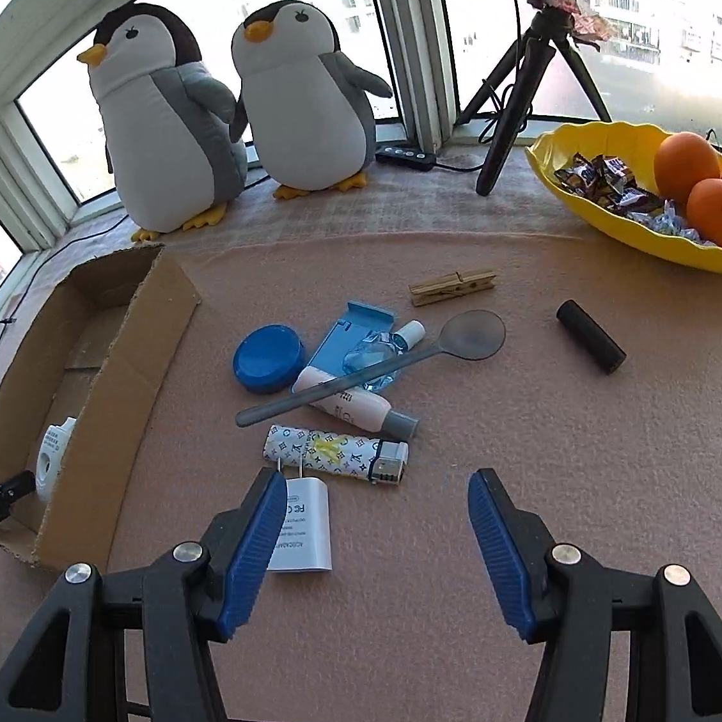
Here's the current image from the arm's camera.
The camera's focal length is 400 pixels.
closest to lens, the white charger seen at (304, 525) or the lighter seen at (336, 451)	white charger
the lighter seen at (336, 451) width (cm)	2
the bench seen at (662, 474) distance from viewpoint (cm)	17
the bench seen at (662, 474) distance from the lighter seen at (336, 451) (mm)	183
